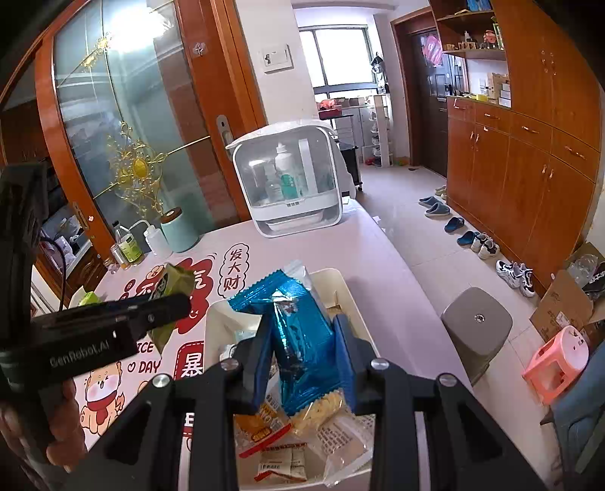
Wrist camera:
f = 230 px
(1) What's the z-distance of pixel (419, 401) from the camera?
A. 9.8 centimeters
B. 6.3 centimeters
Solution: B
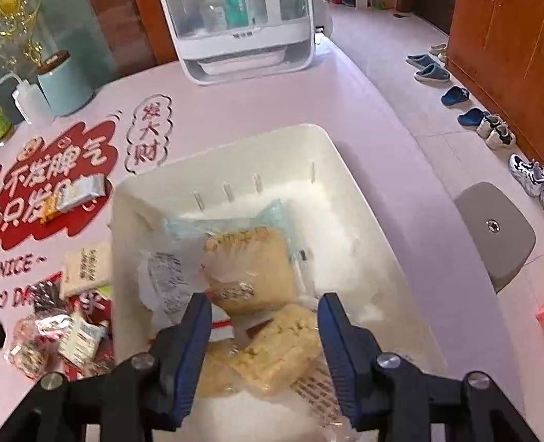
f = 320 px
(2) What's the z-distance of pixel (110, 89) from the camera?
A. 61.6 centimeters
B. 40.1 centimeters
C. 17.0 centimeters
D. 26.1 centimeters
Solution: A
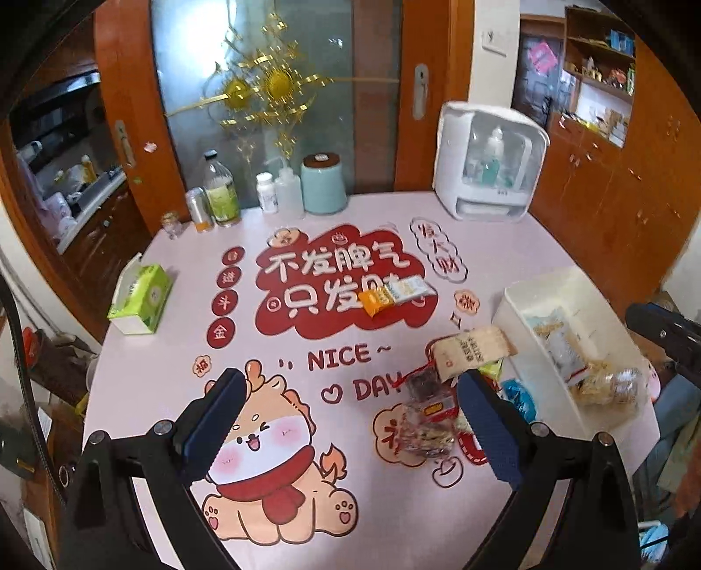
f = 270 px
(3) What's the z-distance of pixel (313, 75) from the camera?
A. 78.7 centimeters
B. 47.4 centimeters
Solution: B
